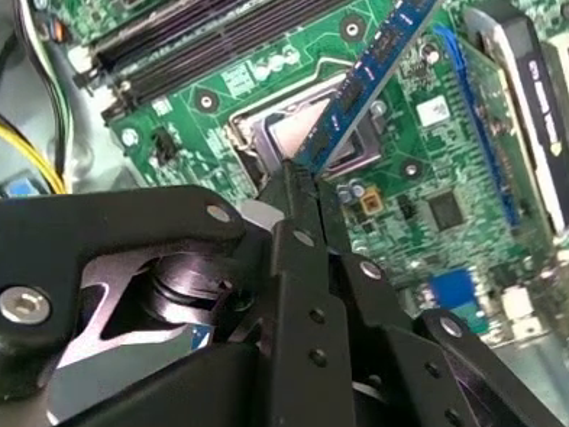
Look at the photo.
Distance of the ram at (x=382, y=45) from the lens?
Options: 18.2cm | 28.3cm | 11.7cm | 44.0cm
18.2cm
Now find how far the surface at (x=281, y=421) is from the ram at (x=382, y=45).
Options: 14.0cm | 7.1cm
14.0cm
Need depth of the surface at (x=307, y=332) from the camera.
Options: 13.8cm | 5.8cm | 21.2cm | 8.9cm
8.9cm
